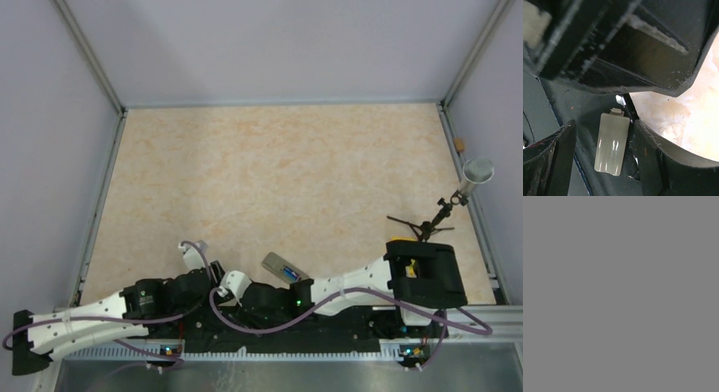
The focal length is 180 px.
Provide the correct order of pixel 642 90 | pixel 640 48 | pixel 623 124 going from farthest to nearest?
pixel 623 124
pixel 642 90
pixel 640 48

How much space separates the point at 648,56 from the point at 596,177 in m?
0.132

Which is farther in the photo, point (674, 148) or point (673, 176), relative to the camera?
point (674, 148)

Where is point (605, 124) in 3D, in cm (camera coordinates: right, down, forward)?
(-1.3, 2.2, 14.4)

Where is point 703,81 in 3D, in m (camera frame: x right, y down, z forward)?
(0.066, -0.014, 0.146)

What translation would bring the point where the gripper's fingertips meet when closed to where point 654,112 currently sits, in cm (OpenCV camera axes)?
(4.1, -0.9, 0.3)

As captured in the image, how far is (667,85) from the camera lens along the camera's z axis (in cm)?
9.0

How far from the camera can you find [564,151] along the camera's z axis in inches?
4.05

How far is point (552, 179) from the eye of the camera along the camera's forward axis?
0.261 feet

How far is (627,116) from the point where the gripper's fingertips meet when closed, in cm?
1.9

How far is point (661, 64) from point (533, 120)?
0.127 m

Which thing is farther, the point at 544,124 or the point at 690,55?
the point at 544,124

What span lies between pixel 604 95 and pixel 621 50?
9.4 cm

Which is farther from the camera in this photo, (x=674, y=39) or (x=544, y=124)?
(x=544, y=124)

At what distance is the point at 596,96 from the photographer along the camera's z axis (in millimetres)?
151

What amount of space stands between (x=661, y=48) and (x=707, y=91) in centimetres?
9.9

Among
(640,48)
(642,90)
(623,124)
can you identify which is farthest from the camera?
(623,124)

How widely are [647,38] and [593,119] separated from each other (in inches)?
4.21

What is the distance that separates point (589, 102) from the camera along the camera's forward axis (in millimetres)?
152

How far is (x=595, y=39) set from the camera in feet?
0.125

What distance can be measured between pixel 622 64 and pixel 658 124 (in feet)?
0.328

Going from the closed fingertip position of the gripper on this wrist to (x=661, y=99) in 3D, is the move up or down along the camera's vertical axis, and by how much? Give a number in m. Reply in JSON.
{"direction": "up", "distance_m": 0.020}

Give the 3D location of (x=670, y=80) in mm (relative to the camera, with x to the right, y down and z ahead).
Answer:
(24, -8, 87)

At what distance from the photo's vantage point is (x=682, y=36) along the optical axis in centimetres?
6.7

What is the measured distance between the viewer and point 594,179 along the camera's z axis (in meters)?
0.159

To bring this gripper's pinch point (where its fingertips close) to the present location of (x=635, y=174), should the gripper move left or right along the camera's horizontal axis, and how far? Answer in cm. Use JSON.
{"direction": "right", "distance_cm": 2.6}

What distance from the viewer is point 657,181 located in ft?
0.266
